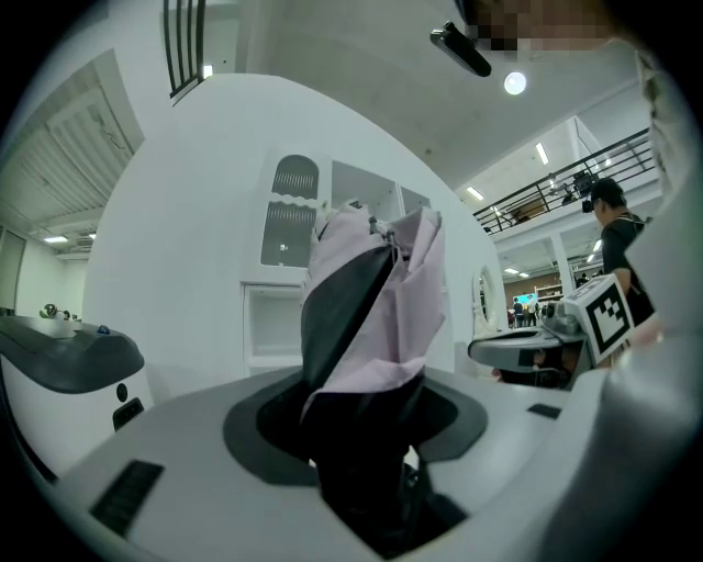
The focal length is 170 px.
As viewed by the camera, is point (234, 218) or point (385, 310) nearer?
point (385, 310)

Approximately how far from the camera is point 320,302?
8.7 cm

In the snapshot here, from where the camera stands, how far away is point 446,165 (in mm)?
3932

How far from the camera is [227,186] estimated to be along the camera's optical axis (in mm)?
499

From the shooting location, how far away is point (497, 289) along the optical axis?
1628 millimetres

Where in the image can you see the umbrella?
(374, 307)

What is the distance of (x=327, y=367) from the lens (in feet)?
0.258

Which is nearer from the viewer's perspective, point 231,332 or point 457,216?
point 231,332

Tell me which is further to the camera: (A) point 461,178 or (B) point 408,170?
(A) point 461,178

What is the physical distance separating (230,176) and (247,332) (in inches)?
24.00

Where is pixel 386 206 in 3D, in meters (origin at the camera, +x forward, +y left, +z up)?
(0.937, -0.201, 0.456)

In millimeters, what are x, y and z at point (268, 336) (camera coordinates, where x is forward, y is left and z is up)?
(667, 372, -240)

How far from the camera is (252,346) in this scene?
0.490 m

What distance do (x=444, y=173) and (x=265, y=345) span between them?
5.944m

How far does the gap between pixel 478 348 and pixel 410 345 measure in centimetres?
15.9

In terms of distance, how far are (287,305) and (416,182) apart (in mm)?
1501

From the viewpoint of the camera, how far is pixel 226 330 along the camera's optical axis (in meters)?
0.418

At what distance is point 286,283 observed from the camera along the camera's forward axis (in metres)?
0.510
